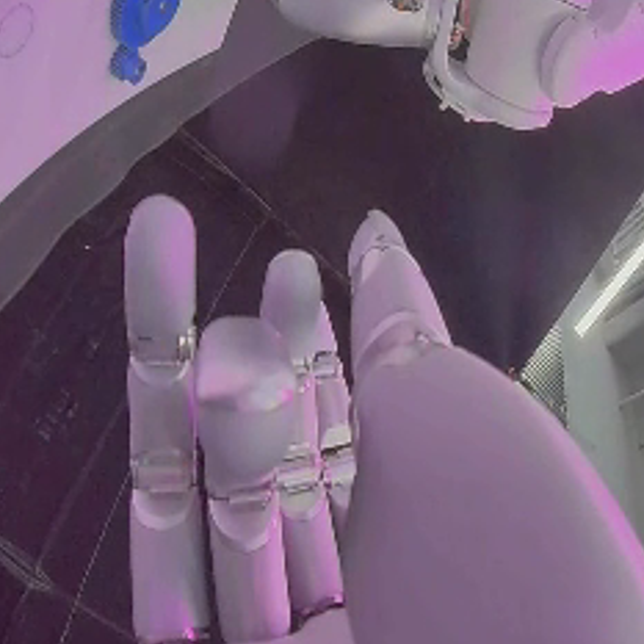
Measure how far point 208,125 and point 117,172 are from each other. (in metres)
0.558 metres
What's the camera depth reading for point 117,172 in metres?
0.340 metres
Which sits in front relative to the camera, point 584,310 or point 241,239?
point 241,239
Give an estimate of the distance between point 584,310 and point 228,189. (in metres)
2.349 metres
Tell me the distance from the viewpoint to point 565,225. (in metres)
1.086 metres
Can you see whether point 228,189 or point 192,26 is farther from the camera?
point 228,189
Distance of point 208,125 from the lens in metres?
0.835 metres
